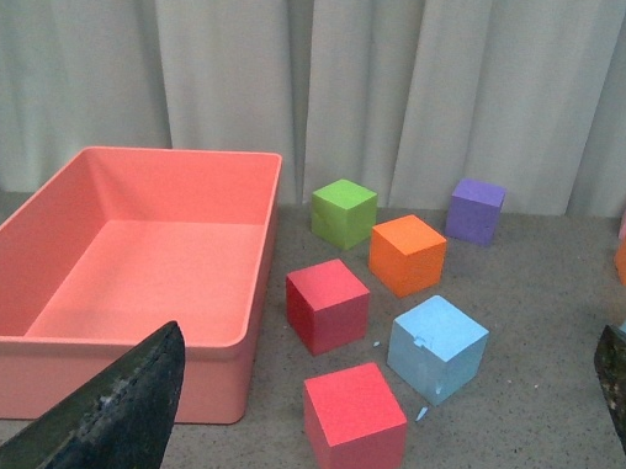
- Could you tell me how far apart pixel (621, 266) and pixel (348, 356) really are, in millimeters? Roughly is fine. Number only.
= 383
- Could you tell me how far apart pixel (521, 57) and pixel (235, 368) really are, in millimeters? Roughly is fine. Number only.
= 513
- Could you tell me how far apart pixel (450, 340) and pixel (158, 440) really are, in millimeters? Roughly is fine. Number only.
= 355
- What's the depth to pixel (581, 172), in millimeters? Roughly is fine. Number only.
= 701
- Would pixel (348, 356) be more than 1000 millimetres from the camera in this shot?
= No.
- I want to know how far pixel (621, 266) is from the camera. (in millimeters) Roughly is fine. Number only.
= 594
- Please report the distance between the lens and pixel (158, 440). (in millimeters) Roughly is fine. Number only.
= 88
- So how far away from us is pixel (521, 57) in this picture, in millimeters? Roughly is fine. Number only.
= 606
